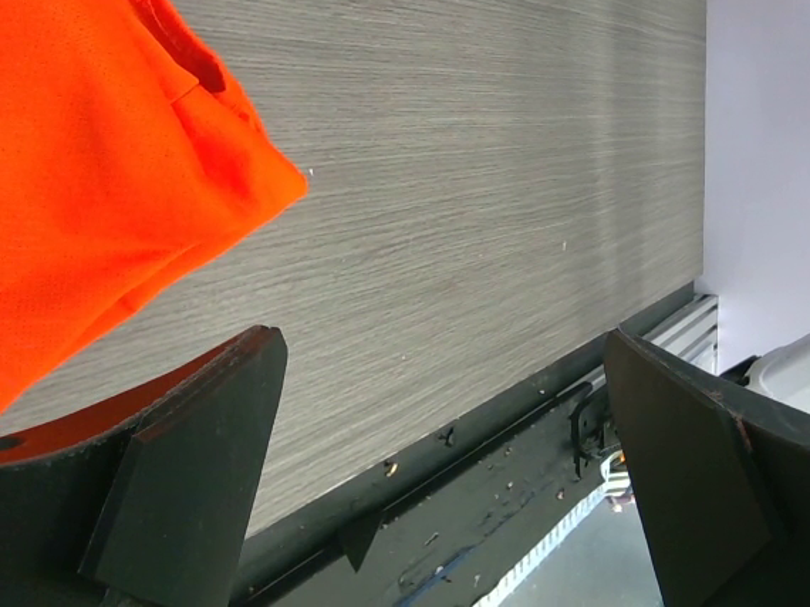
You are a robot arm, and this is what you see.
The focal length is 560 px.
Question: does the gripper need to shift right to line up with the orange t-shirt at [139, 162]
Reply YES or NO.
Answer: NO

Question: What distance along the pointing axis separates the jaws from the orange t-shirt?
Answer: Approx. 5.8 cm

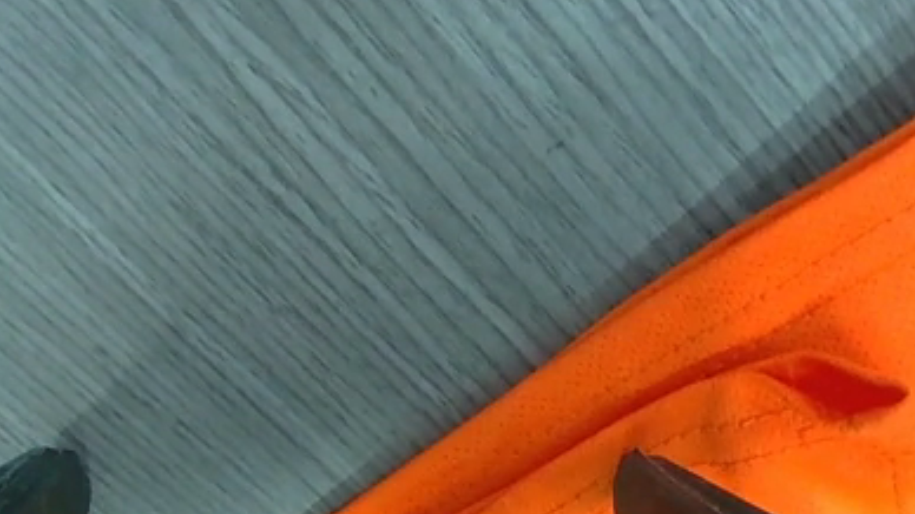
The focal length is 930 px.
Question: does the gripper need to shift right to line up with the orange t-shirt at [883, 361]
Reply YES or NO.
Answer: YES

Question: What distance along the pointing axis separates the jaws from the orange t-shirt?
Answer: Approx. 1.6 cm

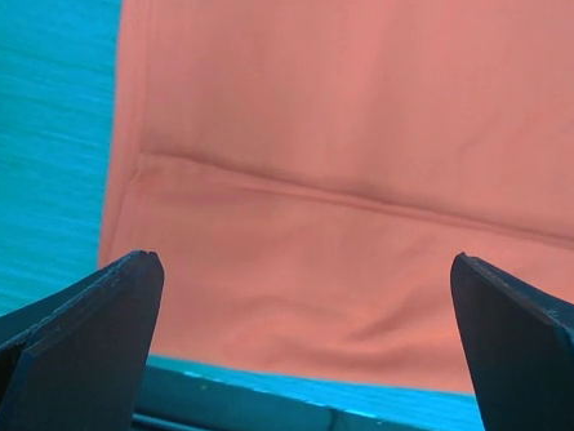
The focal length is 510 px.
Question: does the gripper need to shift right to line up with the orange t-shirt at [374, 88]
Reply YES or NO.
Answer: YES

Question: What distance along the pointing axis separates the jaws from the orange t-shirt?
Answer: Approx. 16.1 cm

